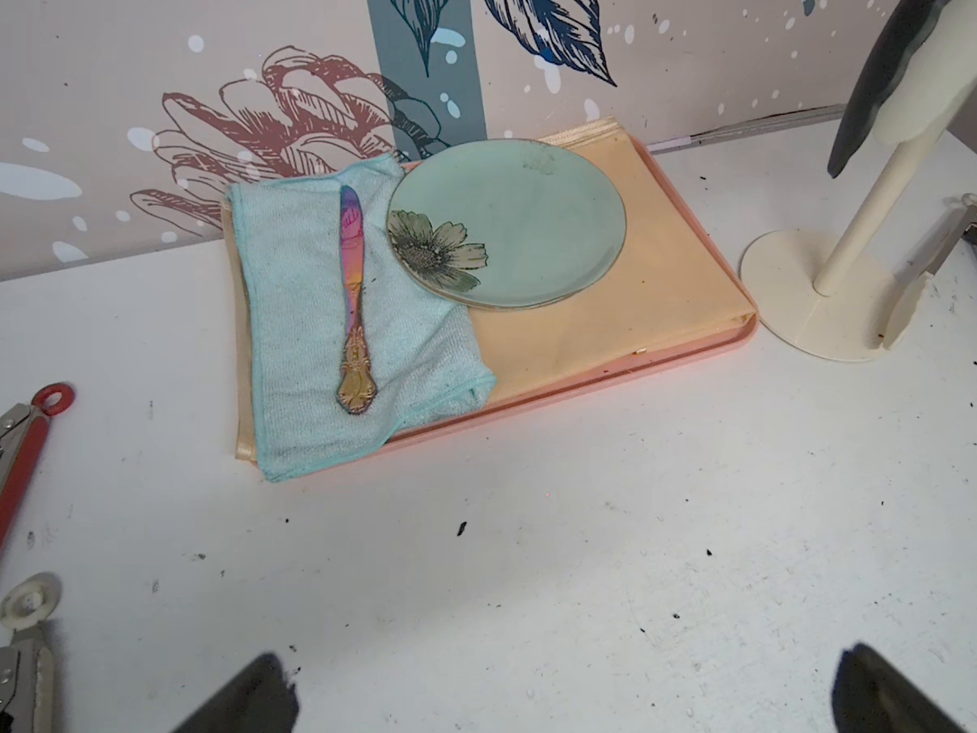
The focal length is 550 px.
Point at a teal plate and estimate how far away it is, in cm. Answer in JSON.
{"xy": [505, 228], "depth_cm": 46.7}
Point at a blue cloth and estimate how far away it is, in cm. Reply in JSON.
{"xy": [435, 380], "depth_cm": 34.2}
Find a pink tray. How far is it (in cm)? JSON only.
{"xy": [656, 360], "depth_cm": 40.7}
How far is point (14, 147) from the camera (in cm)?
39.9
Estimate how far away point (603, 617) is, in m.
0.310
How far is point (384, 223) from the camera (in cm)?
44.3
